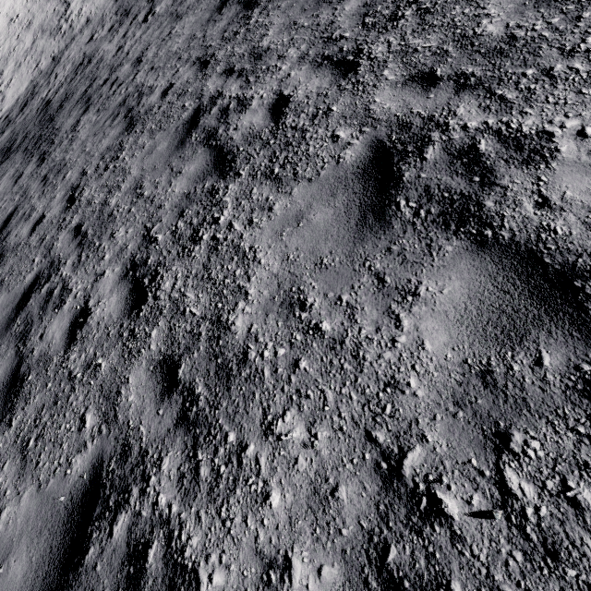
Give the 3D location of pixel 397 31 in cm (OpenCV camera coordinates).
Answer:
(136, -351, 393)

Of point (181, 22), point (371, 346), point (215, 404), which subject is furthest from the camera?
point (181, 22)

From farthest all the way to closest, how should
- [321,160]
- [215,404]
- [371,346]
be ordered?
[321,160] → [215,404] → [371,346]

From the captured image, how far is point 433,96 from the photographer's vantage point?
121 inches

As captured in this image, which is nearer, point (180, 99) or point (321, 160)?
point (321, 160)

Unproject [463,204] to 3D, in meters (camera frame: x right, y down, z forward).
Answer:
(1.34, -0.73, 2.37)

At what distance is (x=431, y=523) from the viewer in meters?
1.58

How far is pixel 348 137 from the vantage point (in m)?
3.35

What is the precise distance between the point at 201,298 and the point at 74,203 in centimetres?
488

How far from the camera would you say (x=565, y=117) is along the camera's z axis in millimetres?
2346

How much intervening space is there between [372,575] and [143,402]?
227 centimetres

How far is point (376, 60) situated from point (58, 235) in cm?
609

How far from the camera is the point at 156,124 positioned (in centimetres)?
608

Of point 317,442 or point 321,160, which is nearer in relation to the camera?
point 317,442

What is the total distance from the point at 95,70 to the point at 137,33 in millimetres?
2055

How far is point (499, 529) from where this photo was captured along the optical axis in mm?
1468

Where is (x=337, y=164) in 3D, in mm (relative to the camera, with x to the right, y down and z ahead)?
(457, -1421, 3213)

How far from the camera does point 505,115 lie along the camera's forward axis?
8.50 ft

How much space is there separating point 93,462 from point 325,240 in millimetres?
2969

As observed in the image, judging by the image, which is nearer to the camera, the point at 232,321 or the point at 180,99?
the point at 232,321

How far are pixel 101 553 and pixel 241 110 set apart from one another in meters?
5.59

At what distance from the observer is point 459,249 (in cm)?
221

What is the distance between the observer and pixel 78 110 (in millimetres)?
9492
